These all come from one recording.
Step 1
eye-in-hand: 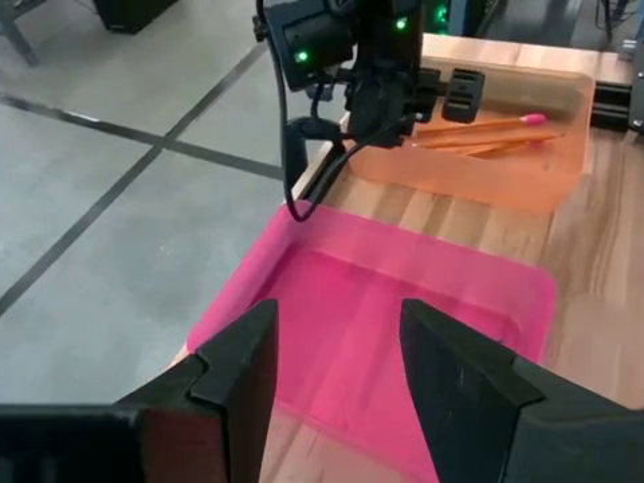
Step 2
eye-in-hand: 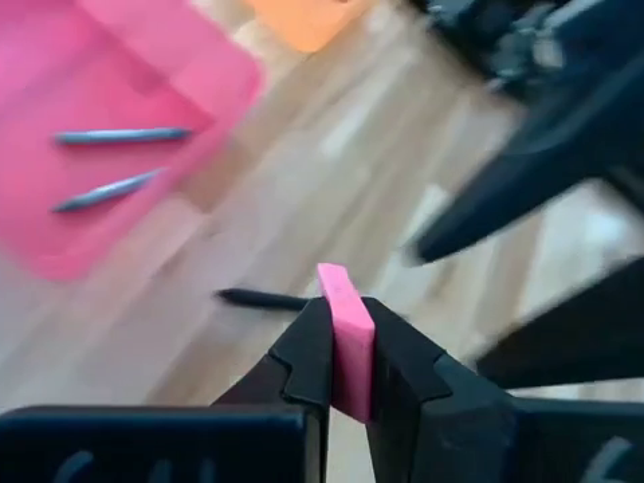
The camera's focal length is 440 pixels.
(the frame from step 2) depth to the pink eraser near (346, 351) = 9 cm
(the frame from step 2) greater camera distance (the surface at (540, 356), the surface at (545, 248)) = the surface at (545, 248)
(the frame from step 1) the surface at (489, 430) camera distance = 7 cm
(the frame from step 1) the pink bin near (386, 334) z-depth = 41 cm
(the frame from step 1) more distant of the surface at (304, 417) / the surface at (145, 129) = the surface at (145, 129)
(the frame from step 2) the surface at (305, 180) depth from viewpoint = 35 cm
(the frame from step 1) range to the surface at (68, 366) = 147 cm
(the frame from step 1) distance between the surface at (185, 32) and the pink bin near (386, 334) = 329 cm
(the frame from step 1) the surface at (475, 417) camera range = 7 cm
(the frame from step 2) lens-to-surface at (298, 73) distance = 40 cm
